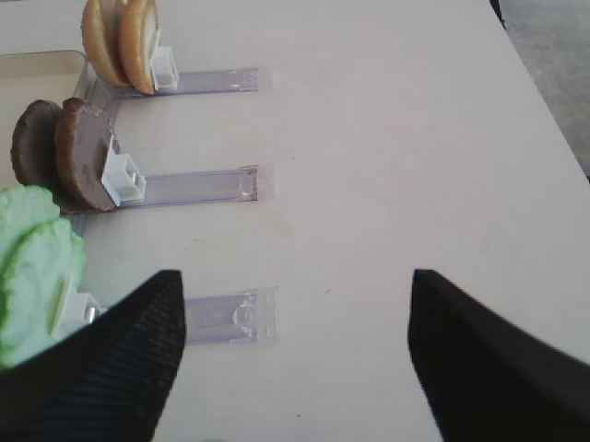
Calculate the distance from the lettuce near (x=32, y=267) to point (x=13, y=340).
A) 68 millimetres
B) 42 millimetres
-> B
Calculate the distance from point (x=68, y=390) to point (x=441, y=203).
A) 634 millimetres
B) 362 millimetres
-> B
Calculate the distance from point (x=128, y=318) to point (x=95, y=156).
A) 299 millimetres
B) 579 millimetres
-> A
